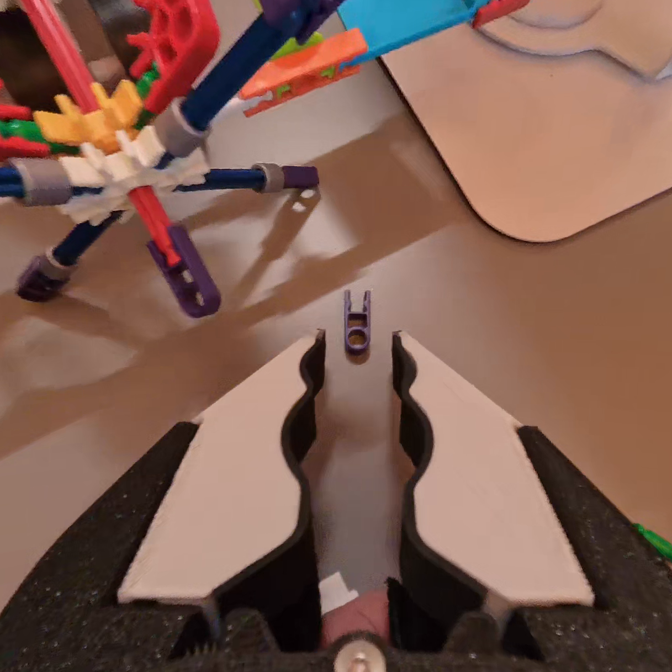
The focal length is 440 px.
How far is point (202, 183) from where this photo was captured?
0.450 feet

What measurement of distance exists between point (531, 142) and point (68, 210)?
0.174 m

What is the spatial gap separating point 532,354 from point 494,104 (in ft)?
0.362

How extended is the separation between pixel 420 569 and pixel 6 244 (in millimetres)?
191

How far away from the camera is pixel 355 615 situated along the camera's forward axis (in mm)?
138

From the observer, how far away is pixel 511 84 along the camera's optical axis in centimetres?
20.2

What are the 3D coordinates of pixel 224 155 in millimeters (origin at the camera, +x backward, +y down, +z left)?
(-194, -72, 44)

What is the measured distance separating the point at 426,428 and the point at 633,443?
0.112m

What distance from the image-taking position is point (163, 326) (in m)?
0.171

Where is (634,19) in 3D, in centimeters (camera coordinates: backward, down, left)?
(-20.8, -14.0, -13.6)

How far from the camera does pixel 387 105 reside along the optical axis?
202mm

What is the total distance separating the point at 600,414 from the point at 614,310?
44 mm

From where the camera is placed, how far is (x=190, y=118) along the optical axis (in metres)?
0.105

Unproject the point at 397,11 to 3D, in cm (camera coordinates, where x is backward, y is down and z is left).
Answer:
(-13.8, -9.2, -1.9)

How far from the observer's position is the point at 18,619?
59 mm

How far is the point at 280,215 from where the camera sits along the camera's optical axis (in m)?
0.186

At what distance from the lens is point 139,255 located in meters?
0.180
